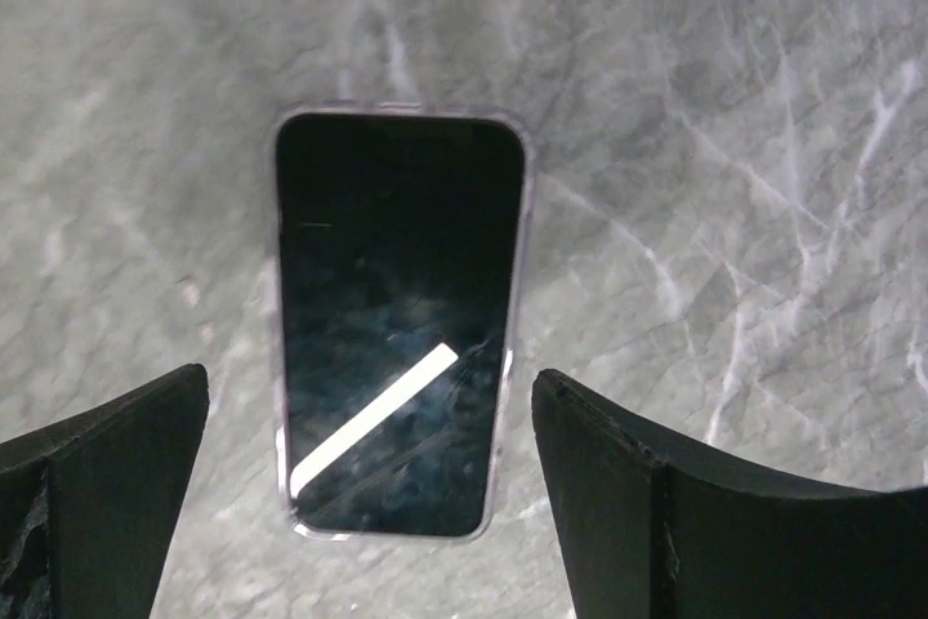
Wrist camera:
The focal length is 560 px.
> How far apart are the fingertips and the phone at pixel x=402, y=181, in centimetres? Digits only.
5.6
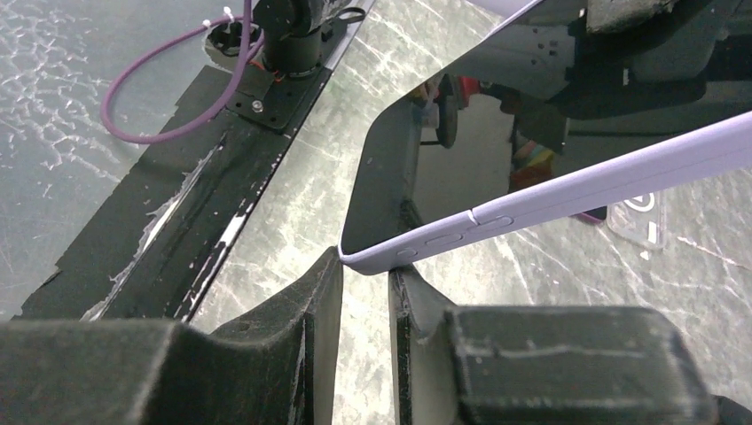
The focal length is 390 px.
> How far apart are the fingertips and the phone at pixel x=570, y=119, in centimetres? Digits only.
8.9
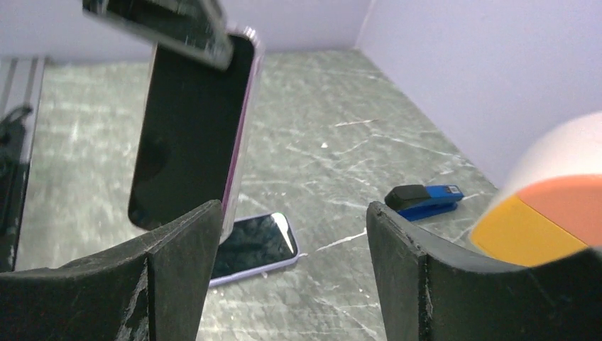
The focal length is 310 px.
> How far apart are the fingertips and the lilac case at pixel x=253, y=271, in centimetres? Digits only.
25.0
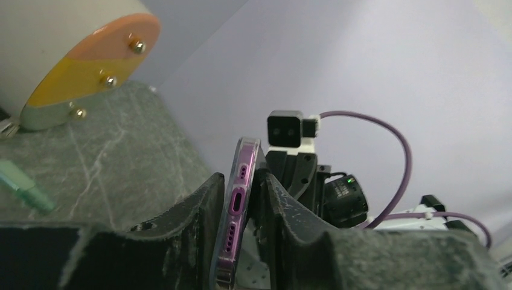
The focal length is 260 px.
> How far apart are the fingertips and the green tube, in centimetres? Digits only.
34.1
